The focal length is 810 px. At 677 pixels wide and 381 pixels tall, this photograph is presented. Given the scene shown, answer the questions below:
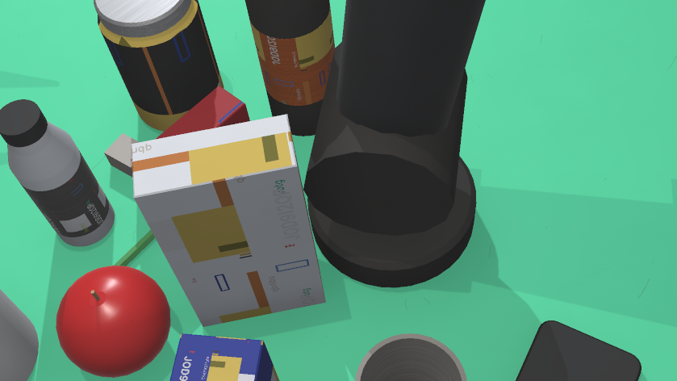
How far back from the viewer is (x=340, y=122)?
1.601 feet

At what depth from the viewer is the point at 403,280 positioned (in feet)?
1.887

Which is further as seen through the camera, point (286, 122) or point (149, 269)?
point (149, 269)

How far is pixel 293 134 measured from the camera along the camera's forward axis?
67.2 cm

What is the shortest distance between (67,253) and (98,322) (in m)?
0.128

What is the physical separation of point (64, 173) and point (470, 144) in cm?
31.2

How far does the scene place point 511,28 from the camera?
0.718 metres

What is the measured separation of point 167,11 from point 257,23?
0.067 meters

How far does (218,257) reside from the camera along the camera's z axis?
50.5cm

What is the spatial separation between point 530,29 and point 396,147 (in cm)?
30.8

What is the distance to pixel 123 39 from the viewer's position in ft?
1.942

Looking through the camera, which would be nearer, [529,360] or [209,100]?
[529,360]

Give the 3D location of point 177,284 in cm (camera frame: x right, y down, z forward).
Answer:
(-12.0, 7.0, 60.4)

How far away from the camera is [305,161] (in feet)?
2.153

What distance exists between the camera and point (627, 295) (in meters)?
0.571

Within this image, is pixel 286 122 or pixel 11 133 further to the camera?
pixel 11 133

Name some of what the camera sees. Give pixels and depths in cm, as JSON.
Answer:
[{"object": "jar", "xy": [158, 48], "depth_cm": 59.5}, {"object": "box", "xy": [231, 218], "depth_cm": 47.2}, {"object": "bottle", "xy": [54, 174], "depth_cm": 55.3}]

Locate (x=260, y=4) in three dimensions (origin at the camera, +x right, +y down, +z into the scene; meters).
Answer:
(-0.054, -0.128, 0.556)
